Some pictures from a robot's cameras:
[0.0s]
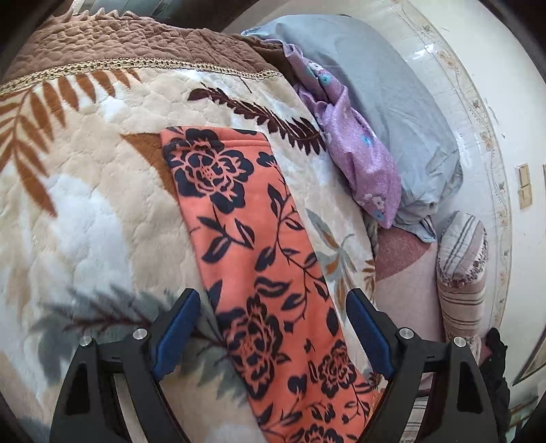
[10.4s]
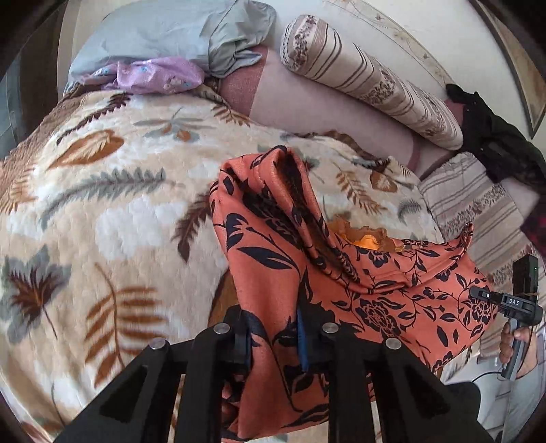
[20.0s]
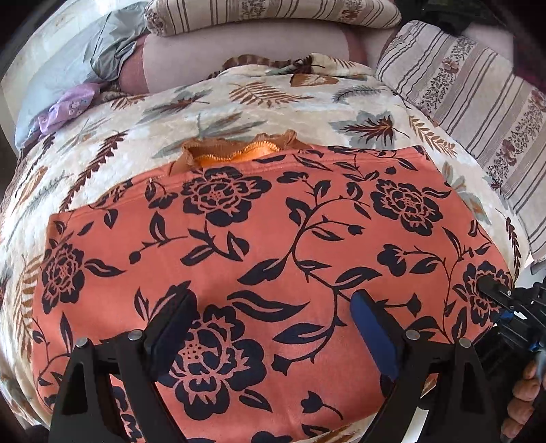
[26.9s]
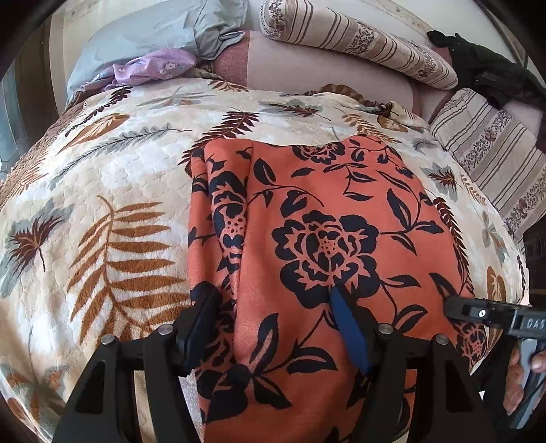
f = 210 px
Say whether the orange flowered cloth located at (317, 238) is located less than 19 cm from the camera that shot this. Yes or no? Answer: Yes.
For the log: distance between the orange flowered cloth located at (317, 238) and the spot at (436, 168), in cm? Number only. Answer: 47.6
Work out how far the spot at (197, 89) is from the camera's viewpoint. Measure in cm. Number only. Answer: 40.6
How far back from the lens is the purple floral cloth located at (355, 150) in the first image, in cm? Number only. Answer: 27.1
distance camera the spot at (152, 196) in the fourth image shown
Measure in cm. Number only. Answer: 18.3
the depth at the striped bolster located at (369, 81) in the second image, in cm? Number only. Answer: 39.1
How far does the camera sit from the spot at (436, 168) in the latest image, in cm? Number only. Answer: 37.6
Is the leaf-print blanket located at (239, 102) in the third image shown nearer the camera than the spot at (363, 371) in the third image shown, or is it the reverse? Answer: spot at (363, 371) in the third image shown
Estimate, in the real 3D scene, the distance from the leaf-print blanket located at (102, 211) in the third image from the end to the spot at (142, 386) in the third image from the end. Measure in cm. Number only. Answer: 26.0
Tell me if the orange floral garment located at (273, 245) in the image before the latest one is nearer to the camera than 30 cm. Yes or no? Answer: Yes.
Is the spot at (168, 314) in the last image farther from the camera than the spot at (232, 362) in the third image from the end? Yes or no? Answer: Yes.
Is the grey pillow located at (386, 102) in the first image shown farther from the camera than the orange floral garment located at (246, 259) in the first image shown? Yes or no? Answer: Yes.
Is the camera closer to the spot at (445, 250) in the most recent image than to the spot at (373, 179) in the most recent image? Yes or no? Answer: Yes.
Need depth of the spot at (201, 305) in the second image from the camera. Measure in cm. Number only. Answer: 20.9
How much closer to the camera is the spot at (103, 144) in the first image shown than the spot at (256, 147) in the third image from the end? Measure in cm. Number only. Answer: 33.6
